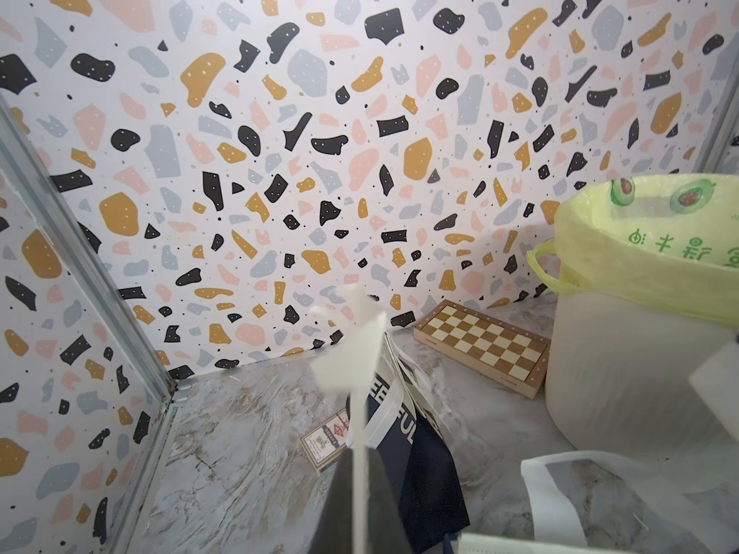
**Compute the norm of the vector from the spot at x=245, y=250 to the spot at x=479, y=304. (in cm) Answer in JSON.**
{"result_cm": 52.9}

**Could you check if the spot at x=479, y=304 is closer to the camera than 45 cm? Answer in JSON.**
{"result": false}

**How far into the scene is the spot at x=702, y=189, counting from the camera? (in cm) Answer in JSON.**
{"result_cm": 40.9}

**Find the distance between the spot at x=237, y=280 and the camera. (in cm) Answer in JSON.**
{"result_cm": 54.0}

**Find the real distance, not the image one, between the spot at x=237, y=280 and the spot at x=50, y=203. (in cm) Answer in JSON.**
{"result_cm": 25.6}

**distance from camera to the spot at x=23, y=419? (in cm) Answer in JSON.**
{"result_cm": 39.5}

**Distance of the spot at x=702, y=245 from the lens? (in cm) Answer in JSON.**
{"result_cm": 41.4}

